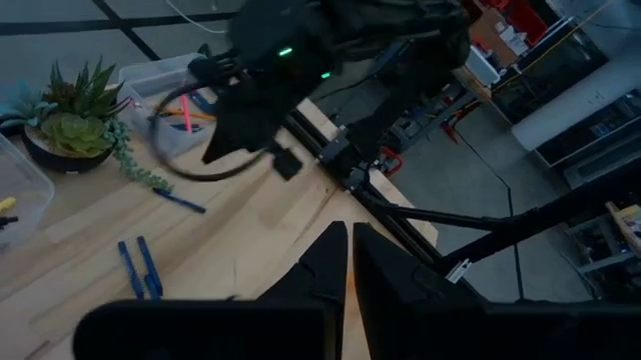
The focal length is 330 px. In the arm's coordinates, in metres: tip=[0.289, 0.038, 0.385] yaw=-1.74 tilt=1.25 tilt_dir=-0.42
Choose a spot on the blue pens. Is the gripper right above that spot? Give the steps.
Blue pens: pixel (148, 267)
Going straight down, the gripper lands: below the image
Error right in the image ≈ -0.017 m
Error up in the image ≈ 0.171 m
Image right, in the arm's axes = (cos(yaw), sin(yaw)) = (cos(-1.74), sin(-1.74)) = (-0.168, -0.986)
Image up, in the arm's axes = (-sin(yaw), cos(yaw)) = (0.986, -0.168)
Move = error right * image right + error up * image up = -0.017 * (-0.168, -0.986) + 0.171 * (0.986, -0.168) = (0.171, -0.012) m
Goal = tip + move = (0.289, 0.038) + (0.171, -0.012) = (0.460, 0.026) m
Length of the move = sqrt(0.171^2 + (-0.012)^2) = 0.171 m
Lined up (within 0.02 m)? 0.171 >= 0.02, so no
